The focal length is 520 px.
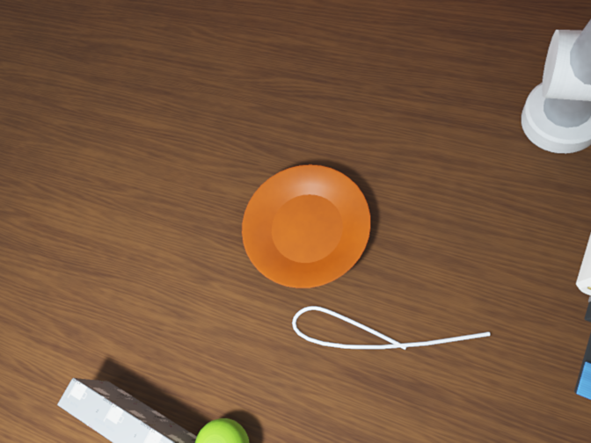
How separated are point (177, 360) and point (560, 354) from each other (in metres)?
0.498

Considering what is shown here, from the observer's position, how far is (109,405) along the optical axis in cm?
64.1

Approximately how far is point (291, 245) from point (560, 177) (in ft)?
1.239

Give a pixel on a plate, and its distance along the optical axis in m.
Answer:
(306, 226), 0.760 m

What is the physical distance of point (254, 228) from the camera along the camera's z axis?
763 mm

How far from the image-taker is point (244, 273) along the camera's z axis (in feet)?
2.487

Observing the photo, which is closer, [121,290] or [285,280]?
[285,280]

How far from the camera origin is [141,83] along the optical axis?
91.5 centimetres

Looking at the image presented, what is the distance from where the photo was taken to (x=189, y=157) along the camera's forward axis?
0.843 metres

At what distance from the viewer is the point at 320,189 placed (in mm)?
771

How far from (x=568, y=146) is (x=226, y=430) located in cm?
57.3

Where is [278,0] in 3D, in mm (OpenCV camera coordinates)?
(-30, -387, 916)

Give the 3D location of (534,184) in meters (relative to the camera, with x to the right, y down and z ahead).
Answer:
(0.324, -0.051, 0.720)

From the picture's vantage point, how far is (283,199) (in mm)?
779

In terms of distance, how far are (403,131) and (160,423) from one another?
0.528m

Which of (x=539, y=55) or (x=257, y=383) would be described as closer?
(x=257, y=383)

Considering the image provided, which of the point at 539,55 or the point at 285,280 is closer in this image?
the point at 285,280

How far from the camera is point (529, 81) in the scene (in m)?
0.772
